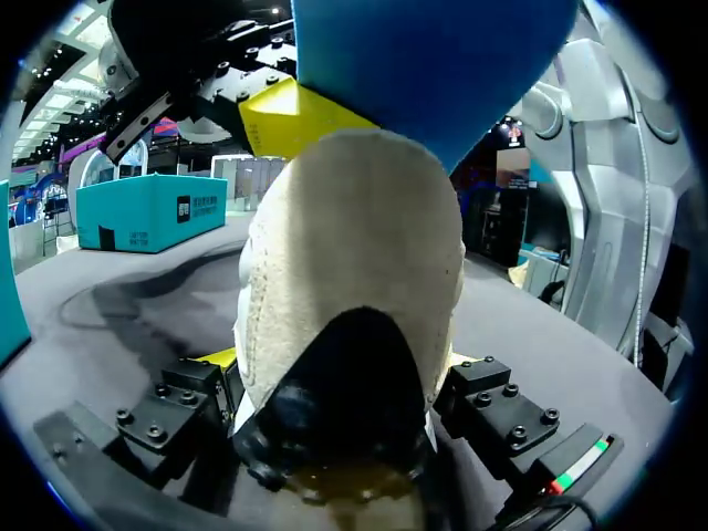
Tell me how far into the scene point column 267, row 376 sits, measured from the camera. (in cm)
5 cm
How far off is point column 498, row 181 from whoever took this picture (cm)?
446 cm
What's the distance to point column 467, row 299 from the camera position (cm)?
26 cm
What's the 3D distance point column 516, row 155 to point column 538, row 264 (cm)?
486 cm
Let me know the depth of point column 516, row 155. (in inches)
152 in
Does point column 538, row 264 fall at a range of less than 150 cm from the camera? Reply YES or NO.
YES
